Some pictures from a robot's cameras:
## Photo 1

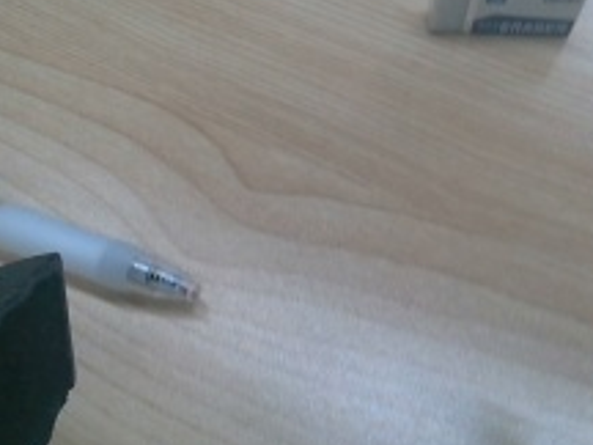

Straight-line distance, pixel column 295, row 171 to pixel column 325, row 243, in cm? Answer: roughly 2.3 centimeters
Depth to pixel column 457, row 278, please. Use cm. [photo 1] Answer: roughly 14.4 centimeters
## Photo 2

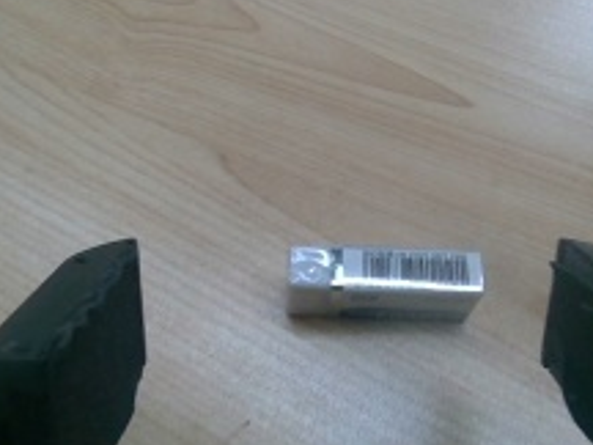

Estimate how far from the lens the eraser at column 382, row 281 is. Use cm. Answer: roughly 13.1 centimeters
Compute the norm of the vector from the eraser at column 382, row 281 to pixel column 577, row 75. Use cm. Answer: roughly 10.3 centimeters
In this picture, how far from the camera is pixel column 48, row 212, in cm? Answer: roughly 16.0 centimeters
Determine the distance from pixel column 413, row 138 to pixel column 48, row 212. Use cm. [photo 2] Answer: roughly 10.3 centimeters
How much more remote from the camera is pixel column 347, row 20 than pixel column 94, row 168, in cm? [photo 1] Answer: roughly 2.8 centimeters
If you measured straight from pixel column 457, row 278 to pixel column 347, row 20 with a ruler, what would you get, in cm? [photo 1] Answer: roughly 9.4 centimeters
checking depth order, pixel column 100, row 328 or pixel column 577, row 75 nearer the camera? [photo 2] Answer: pixel column 100, row 328
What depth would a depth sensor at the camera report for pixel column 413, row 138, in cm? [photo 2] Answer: roughly 17.1 centimeters
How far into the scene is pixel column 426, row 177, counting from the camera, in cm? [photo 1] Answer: roughly 16.0 centimeters
